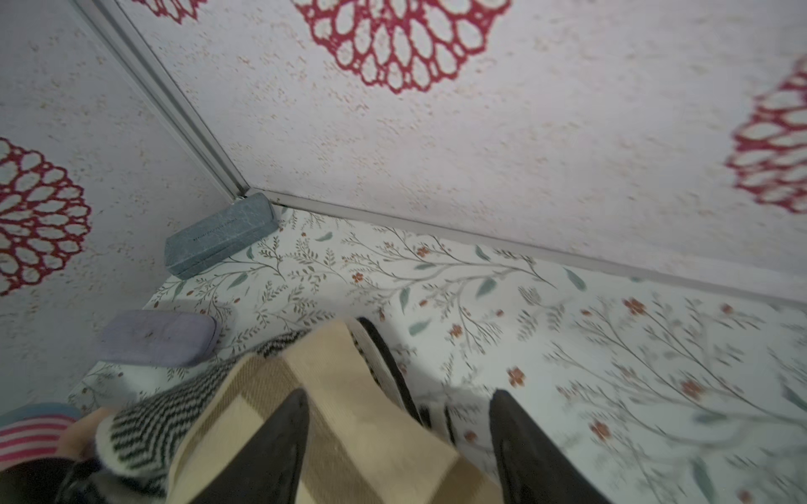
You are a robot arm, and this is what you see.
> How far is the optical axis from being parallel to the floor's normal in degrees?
37°.
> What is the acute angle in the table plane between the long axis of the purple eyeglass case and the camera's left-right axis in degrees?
4°.
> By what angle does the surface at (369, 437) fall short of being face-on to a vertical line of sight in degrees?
16°.
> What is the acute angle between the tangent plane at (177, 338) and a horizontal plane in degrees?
11°.
